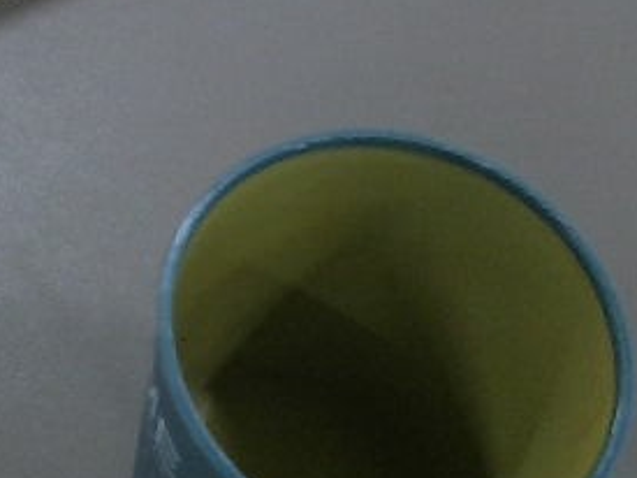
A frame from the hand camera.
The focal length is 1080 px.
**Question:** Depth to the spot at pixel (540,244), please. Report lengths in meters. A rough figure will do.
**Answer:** approximately 0.21 meters

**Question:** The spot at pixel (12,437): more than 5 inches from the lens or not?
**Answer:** yes

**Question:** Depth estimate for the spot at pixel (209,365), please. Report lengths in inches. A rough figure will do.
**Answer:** approximately 10 inches

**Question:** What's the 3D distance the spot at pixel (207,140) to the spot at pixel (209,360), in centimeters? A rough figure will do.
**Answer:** approximately 9 centimeters

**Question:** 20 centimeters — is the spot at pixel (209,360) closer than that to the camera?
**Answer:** no

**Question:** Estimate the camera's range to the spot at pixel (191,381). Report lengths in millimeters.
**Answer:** approximately 258 millimeters

